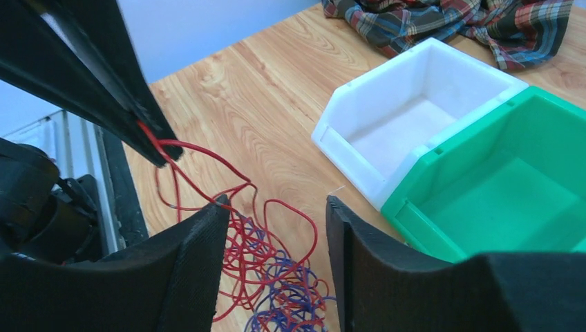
### Would pixel x=209, y=256 be farther from the viewpoint than pixel x=547, y=75? (Y/N)
N

### how far between pixel x=209, y=256 and pixel x=414, y=156
Around 0.22 meters

### How far is pixel x=40, y=106 from pixel x=162, y=79?
Around 0.22 meters

### How far into the scene is pixel x=457, y=272, counting from the camera?
Around 0.03 meters

### Camera distance of pixel x=276, y=228?
Around 0.32 meters

